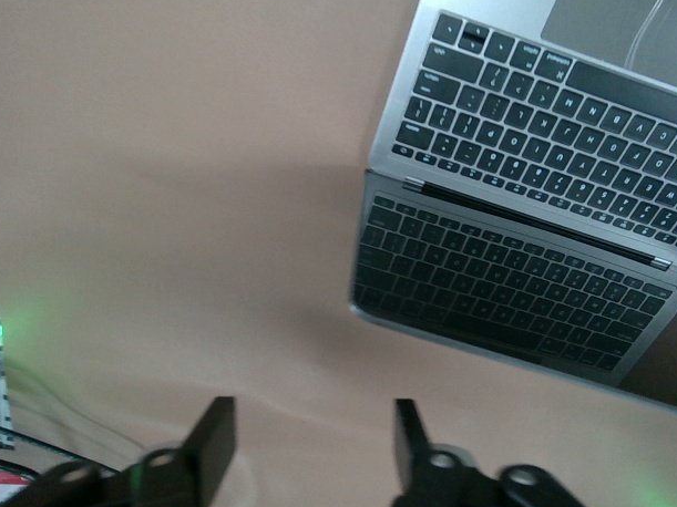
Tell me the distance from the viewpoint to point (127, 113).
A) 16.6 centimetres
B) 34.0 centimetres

B

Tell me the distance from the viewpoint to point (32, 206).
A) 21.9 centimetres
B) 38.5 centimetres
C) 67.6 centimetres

B

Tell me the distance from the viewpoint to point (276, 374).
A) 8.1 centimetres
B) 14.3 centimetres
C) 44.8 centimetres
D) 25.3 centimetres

C

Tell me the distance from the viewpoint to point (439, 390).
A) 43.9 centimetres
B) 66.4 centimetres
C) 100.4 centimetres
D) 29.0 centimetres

A

